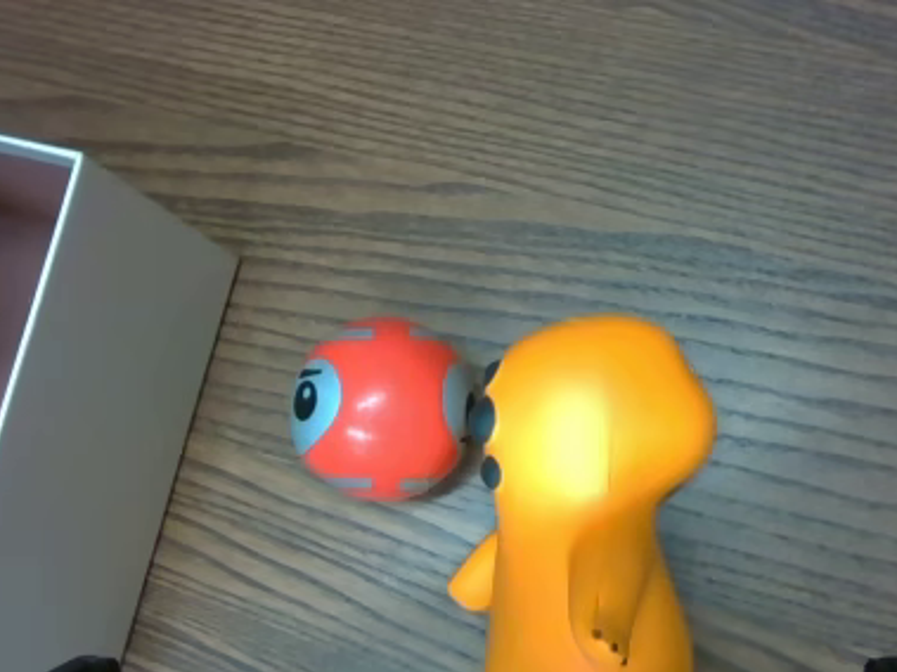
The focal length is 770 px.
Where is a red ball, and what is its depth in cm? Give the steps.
Position in the image: (382, 382)
Endpoints: (367, 498), (391, 318)
Apparent size = sqrt((391 - 367)^2 + (498 - 318)^2) = 182 px
True size ≈ 5.6 cm
Depth = focal length * true size / apparent size = 770 * 5.6 / 182 = 23.7 cm
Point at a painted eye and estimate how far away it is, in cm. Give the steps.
Position in the image: (320, 389)
Endpoints: (311, 447), (320, 360)
Apparent size = sqrt((320 - 311)^2 + (447 - 360)^2) = 87 px
True size ≈ 2.6 cm
Depth = focal length * true size / apparent size = 770 * 2.6 / 87 = 23.0 cm
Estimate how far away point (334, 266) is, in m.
0.293
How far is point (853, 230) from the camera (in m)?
0.261
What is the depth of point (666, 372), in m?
0.214
